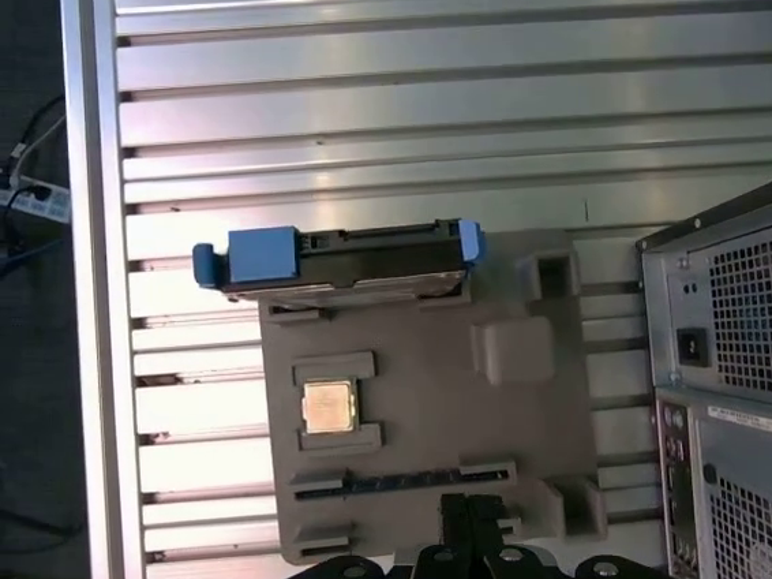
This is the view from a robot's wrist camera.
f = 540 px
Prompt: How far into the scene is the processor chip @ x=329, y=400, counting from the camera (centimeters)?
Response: 35.1cm.

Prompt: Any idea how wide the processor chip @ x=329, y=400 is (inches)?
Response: 1.3in.

